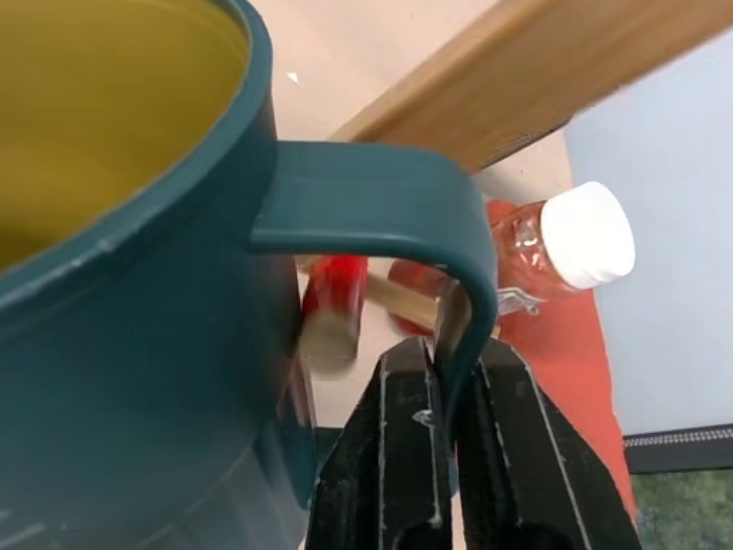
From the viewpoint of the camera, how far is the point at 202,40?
76 mm

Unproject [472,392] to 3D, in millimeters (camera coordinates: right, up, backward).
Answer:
(14, -16, -74)

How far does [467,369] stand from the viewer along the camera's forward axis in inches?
2.88

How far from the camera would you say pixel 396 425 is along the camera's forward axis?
6.8 cm

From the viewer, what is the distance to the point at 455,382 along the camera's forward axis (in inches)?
2.92

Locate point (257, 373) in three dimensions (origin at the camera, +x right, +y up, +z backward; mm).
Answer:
(-13, -12, -70)

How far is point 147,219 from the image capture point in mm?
48

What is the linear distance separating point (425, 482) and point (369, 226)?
2.9cm

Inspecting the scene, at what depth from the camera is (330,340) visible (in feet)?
0.279

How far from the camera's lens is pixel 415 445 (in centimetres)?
6.6

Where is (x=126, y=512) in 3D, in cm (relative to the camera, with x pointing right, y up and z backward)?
(-2.8, -2.8, -6.6)

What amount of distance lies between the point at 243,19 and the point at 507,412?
0.058 metres

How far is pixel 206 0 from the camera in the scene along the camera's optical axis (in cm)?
7.3

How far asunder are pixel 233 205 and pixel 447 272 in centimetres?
2.4

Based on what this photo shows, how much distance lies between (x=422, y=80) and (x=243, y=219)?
0.067m

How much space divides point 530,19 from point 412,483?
0.075 m

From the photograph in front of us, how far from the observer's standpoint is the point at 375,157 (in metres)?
0.068
